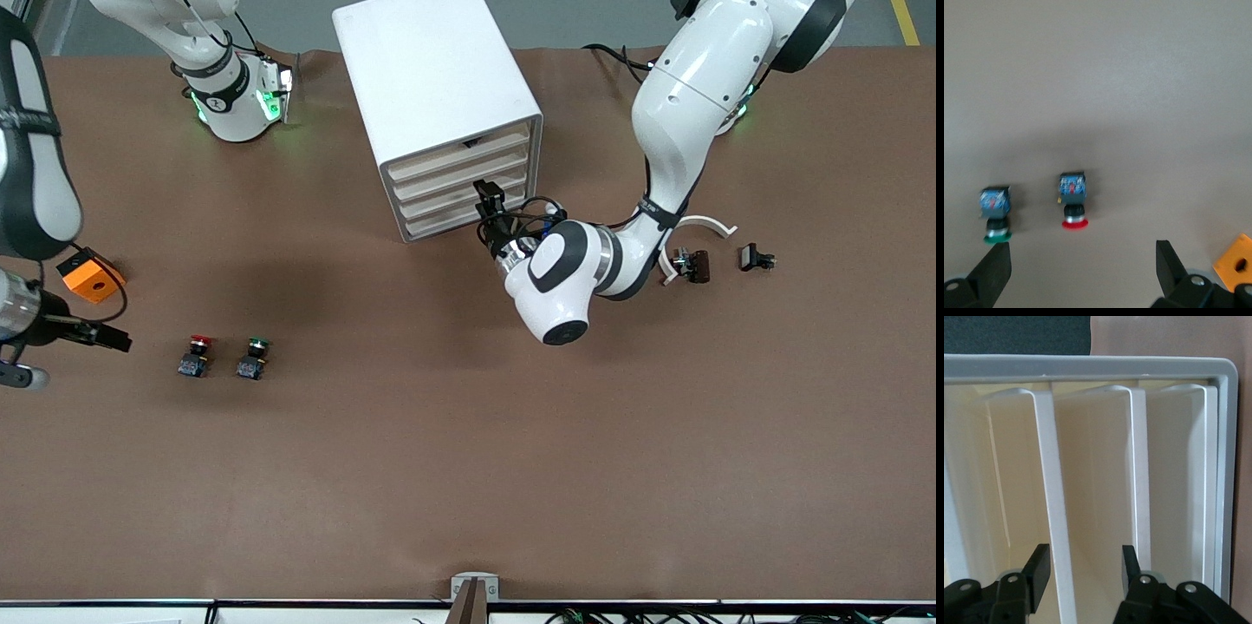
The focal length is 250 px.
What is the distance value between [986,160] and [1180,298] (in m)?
0.338

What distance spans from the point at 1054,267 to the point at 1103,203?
0.135 metres

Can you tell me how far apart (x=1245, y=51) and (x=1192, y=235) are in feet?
0.901

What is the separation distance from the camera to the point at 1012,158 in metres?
0.364

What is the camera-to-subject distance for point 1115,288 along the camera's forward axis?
401 millimetres

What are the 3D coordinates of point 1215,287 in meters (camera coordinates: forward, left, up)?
(0.104, -0.050, -0.057)

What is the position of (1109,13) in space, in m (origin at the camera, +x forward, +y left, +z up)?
(0.323, -0.016, 0.184)

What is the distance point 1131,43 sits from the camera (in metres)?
0.330

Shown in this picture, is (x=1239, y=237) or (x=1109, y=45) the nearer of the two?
(x=1109, y=45)

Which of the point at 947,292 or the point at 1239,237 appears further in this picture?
the point at 1239,237

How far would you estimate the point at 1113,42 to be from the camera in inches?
12.99

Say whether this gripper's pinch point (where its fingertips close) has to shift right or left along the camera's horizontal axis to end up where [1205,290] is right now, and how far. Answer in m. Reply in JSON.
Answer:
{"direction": "right", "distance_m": 0.052}

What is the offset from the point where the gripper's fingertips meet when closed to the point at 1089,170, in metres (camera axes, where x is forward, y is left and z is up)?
(0.201, 0.003, 0.036)

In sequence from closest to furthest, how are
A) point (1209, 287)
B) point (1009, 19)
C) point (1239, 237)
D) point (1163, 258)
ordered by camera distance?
1. point (1209, 287)
2. point (1163, 258)
3. point (1009, 19)
4. point (1239, 237)

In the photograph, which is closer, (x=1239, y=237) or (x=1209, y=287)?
(x=1209, y=287)

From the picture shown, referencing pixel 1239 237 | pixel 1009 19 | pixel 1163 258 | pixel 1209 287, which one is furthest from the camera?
pixel 1239 237

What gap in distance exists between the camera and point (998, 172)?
0.368 metres

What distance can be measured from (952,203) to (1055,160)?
17.5 centimetres

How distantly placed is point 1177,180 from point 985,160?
28.4 cm

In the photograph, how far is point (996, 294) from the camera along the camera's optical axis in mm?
130

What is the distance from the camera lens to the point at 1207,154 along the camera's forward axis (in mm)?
356

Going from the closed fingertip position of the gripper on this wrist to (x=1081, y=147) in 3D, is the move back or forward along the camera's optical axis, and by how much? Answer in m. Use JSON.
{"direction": "forward", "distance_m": 0.195}

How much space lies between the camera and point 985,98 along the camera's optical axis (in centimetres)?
34.8

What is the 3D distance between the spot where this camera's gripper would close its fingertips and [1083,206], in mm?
201

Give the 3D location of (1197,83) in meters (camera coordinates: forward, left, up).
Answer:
(0.338, -0.136, 0.096)

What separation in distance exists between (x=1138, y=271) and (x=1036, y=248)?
0.546 ft

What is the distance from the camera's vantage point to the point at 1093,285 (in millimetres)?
400
